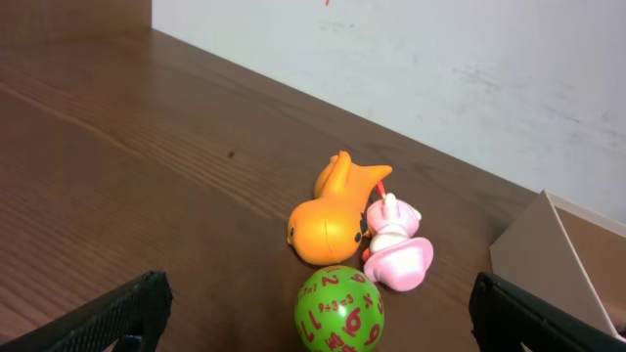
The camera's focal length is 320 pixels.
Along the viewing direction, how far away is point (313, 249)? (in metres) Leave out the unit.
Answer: 0.277
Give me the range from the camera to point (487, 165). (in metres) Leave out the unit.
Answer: 0.590
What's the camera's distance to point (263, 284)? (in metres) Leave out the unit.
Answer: 0.277
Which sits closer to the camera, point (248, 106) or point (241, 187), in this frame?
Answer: point (241, 187)
